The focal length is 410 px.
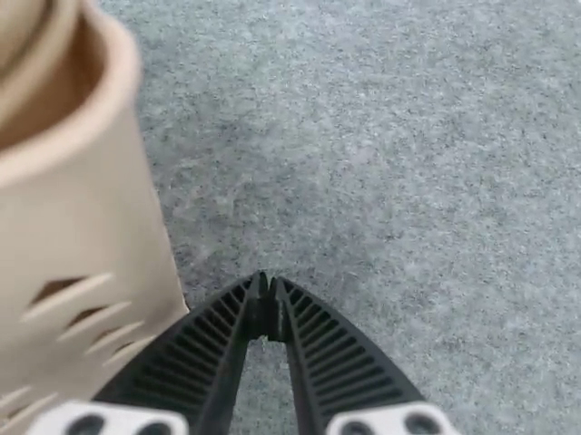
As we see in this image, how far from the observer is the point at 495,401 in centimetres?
18.5

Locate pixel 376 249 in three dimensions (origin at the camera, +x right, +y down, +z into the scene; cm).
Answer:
(4.1, 1.7, 21.8)

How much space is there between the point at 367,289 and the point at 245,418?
0.267 feet

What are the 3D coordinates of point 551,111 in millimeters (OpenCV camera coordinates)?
(176, -74, 286)

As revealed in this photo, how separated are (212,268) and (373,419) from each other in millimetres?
140

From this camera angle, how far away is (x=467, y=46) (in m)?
0.314

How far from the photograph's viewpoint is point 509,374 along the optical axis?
0.191 meters

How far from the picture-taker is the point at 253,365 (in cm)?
18.4

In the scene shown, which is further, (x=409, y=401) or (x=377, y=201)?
(x=377, y=201)

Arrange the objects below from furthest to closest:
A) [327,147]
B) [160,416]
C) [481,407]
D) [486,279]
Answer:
[327,147] → [486,279] → [481,407] → [160,416]

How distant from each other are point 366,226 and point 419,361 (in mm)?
73

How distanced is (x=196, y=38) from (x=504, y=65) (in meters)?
0.226

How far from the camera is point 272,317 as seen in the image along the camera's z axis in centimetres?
12.4

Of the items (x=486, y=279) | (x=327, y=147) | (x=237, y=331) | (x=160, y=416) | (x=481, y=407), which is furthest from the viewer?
(x=327, y=147)

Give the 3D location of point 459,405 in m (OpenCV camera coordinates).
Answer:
(0.071, 0.083, 0.182)

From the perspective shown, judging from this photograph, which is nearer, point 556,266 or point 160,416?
point 160,416

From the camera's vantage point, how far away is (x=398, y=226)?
226 mm

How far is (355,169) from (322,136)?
0.099 feet

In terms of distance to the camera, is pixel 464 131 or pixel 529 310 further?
pixel 464 131

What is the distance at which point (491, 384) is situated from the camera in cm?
18.8

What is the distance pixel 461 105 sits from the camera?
28.0cm

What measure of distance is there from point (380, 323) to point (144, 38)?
0.792ft

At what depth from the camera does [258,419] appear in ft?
0.571
